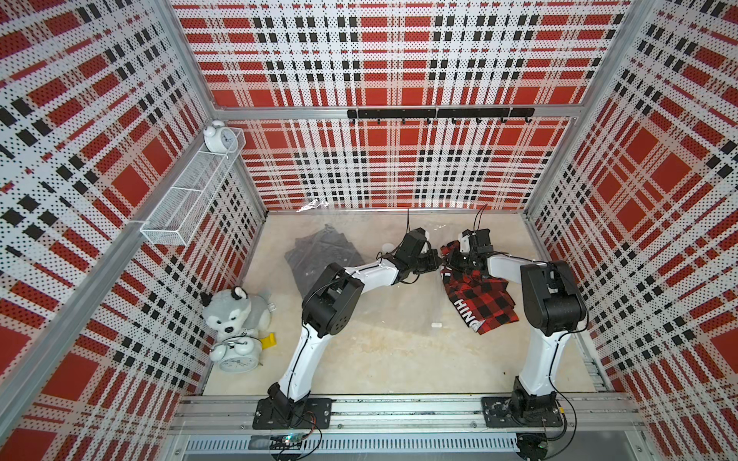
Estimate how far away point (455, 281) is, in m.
0.983
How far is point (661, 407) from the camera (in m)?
0.689
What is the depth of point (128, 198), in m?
0.621
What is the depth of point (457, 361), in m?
0.844
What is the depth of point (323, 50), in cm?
78.9
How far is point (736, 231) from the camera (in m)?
0.541
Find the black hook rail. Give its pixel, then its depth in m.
(477, 113), 0.893 m
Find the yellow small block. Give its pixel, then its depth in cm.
(270, 341), 85.0 cm
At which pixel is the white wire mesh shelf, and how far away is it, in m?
(174, 221), 0.694 m
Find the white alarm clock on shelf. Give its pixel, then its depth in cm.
(218, 138), 81.0 cm
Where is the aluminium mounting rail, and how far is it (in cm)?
(607, 412), 76.0 cm
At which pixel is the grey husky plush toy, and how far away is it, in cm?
(233, 312), 73.9 cm
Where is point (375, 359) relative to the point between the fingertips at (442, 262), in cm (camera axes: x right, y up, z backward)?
-22.8, -28.2, 13.5
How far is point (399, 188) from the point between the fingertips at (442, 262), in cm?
40.6
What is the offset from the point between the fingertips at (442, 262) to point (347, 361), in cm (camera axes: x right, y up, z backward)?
-31.1, -28.7, 13.4
